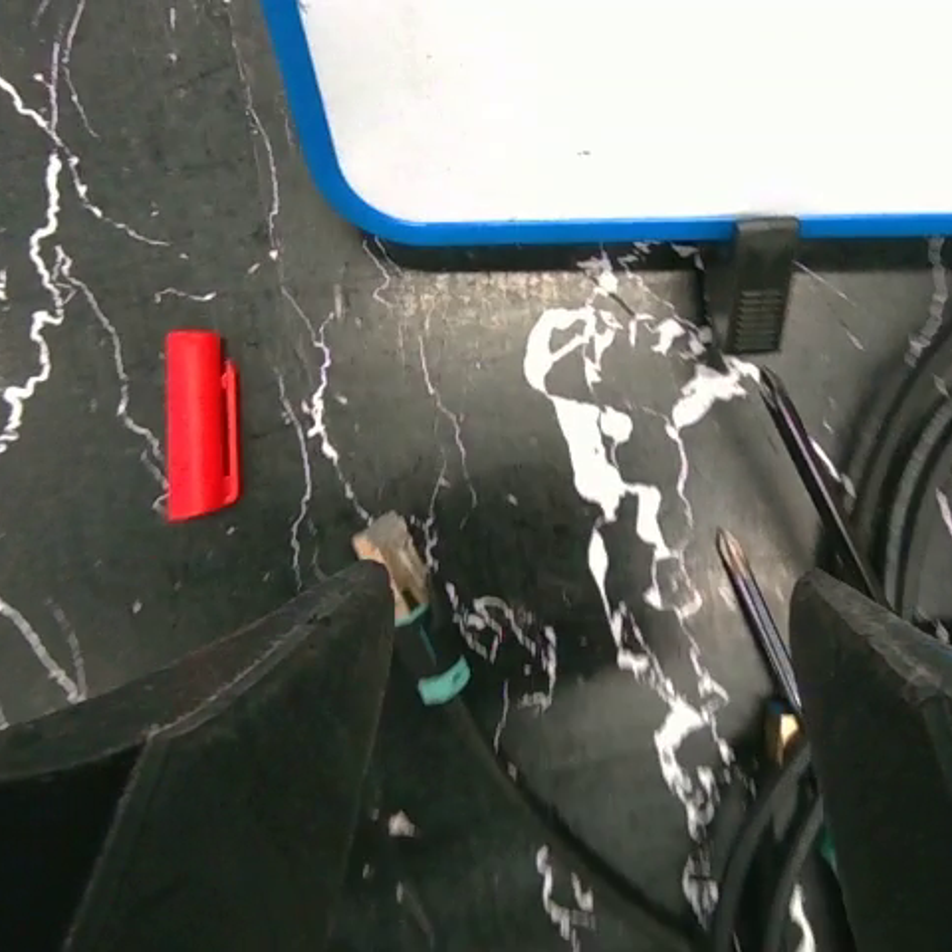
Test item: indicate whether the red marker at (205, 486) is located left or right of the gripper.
left
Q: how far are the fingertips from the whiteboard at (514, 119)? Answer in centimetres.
8.5 centimetres
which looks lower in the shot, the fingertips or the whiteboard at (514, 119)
the fingertips
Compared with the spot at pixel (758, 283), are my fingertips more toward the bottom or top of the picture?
bottom
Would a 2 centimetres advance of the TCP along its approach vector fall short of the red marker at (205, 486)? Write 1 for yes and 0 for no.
1
